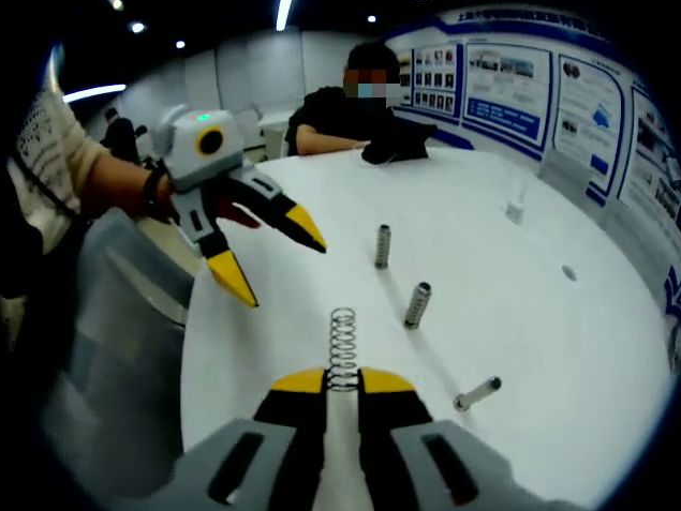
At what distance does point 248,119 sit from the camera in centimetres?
360.2

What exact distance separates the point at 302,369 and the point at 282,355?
0.082 ft

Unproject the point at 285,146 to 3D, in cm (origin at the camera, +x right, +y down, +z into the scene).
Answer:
(-43.2, -86.6, 160.0)

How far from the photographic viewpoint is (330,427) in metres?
0.141

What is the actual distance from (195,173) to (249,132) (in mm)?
4671

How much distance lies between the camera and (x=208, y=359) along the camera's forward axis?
0.184 metres

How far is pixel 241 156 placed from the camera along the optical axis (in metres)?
0.195

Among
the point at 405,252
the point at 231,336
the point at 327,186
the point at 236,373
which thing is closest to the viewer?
the point at 236,373

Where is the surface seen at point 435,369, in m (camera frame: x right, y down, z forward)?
(0.088, 0.104, 0.175)

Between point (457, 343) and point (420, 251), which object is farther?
point (420, 251)

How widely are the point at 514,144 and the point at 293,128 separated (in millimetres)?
2090

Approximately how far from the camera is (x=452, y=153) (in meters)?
0.728

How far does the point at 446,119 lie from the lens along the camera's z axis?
2.372 meters

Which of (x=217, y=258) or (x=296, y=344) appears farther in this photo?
(x=296, y=344)

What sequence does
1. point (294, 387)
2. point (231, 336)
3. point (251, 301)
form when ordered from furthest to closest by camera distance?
point (231, 336), point (251, 301), point (294, 387)

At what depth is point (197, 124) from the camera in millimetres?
133

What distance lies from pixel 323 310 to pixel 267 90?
4700mm

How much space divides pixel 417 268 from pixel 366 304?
8.9 centimetres

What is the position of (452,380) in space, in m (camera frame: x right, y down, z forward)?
(0.101, 0.113, 0.164)

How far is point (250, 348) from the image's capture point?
0.197m

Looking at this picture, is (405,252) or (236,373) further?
(405,252)

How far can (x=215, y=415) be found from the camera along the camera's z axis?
141 millimetres

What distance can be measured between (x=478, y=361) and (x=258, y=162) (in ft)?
12.415
